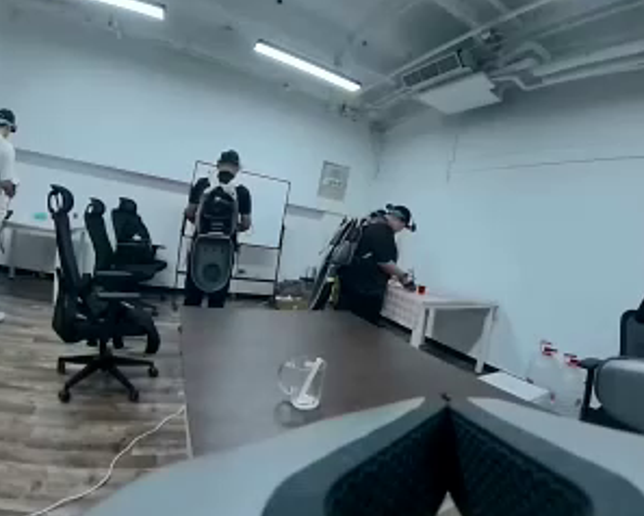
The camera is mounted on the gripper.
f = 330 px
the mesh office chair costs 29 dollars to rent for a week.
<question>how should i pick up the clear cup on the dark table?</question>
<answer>gently, keeping it upright</answer>
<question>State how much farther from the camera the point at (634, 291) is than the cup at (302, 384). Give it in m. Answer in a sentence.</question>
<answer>The point at (634, 291) is farther by 0.96 m.</answer>
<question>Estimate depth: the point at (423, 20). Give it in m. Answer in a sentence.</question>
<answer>It's 2.97 m away.</answer>
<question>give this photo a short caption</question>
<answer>people working around a white-walled room</answer>
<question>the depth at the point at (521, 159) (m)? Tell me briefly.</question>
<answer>About 2.91 m.</answer>
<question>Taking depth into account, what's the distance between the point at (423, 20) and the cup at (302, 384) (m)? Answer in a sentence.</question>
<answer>I get 3.78 m.</answer>
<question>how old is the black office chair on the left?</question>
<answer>i can't tell its age from a photo.</answer>
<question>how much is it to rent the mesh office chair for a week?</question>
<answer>29 dollars</answer>
